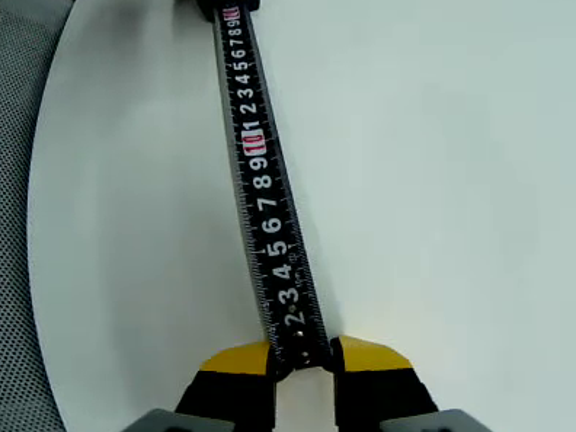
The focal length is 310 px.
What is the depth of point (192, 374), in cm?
12.3
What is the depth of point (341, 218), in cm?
14.1
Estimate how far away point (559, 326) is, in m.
0.12
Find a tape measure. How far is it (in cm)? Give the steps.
Location: (280, 268)
Endpoints: (235, 195), (289, 182)
Size in pixels = sqrt((289 - 235)^2 + (195 - 182)^2) = 56 px
True size ≈ 2.3 cm
Depth = focal length * true size / size in pixels = 310 * 2.3 / 56 = 12.7 cm
